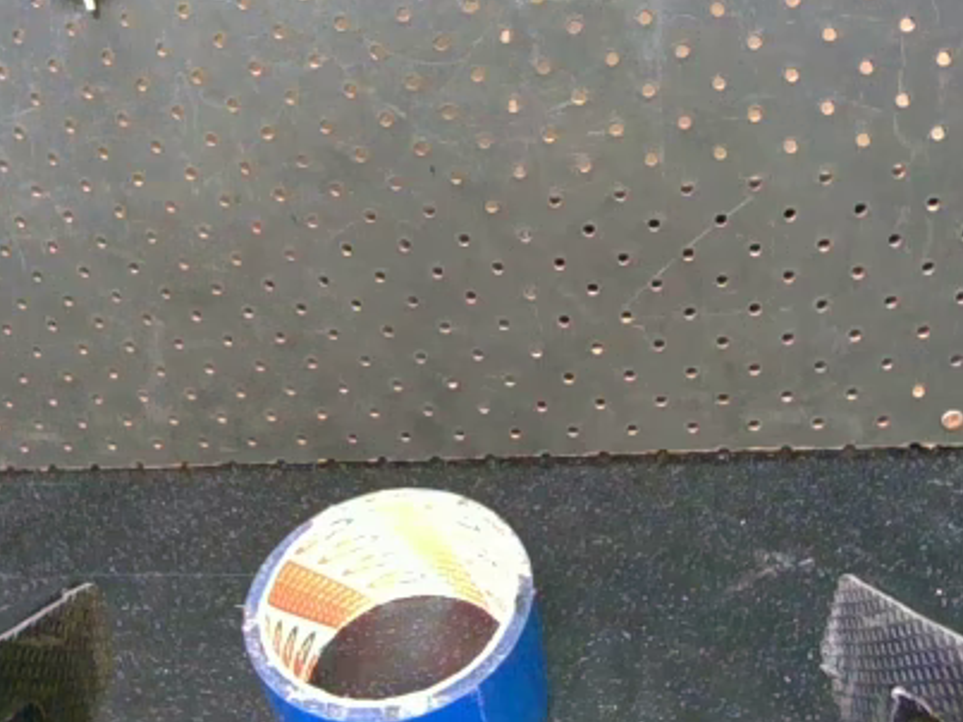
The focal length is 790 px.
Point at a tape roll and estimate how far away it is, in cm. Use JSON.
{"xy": [388, 610], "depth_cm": 29.6}
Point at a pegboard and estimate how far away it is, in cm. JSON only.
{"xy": [701, 180], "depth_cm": 29.5}
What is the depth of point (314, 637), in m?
0.280
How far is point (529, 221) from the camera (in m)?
0.314
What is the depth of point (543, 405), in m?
0.346
